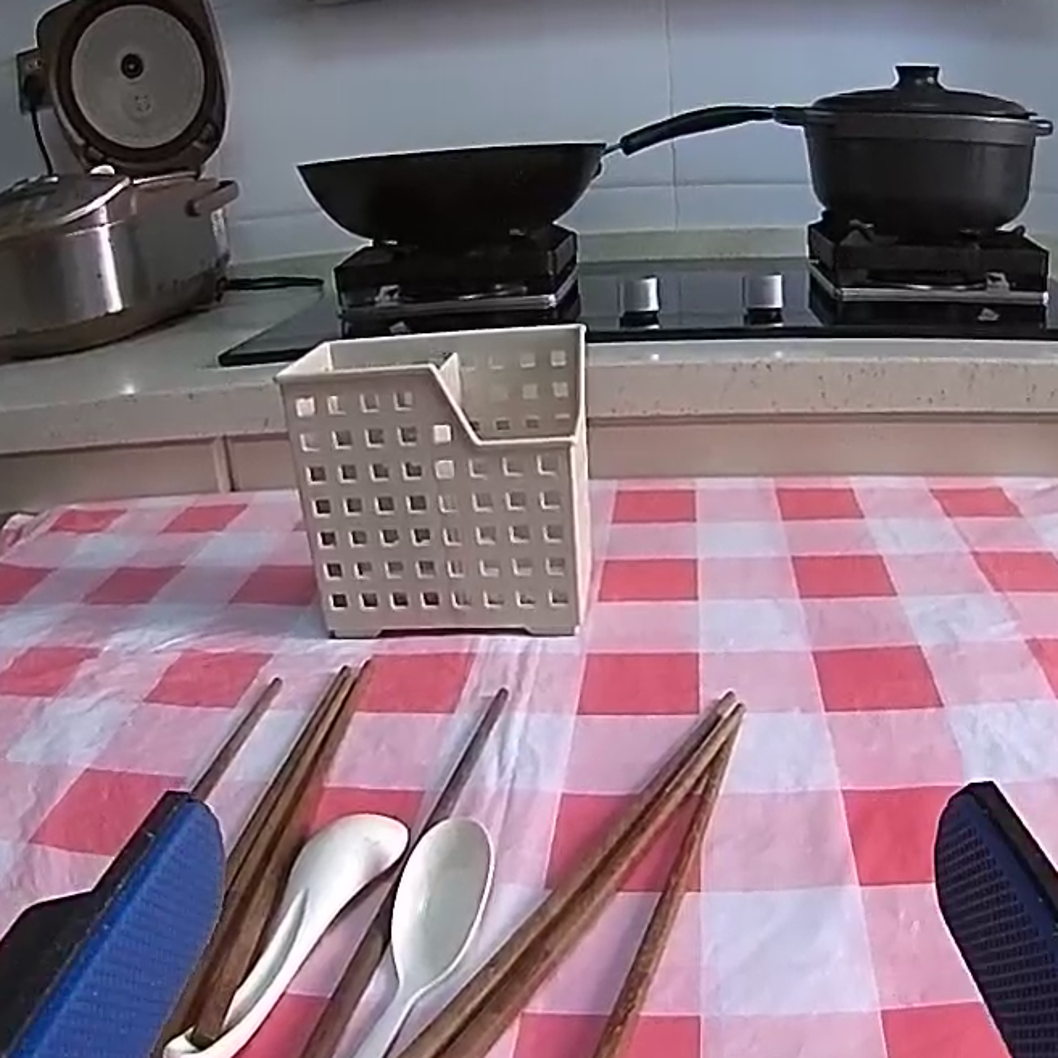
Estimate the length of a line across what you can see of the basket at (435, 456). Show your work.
Actual size ≈ 15.0 cm
Edge pixels: (298, 488), (586, 478)
Apparent size = √((586 − 298)² + (488 − 478)²) = 288 px
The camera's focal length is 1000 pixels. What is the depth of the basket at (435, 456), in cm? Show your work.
Distance from the camera = focal length × actual size ÷ apparent size = 1000 × 15.0 ÷ 288 = 52.1 cm
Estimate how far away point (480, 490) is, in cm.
49.7
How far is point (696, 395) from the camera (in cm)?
69.9
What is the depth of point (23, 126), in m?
1.24
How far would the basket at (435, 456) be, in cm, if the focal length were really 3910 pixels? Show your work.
Distance from the camera = focal length × actual size ÷ apparent size = 3910 × 15.0 ÷ 288 = 203.6 cm
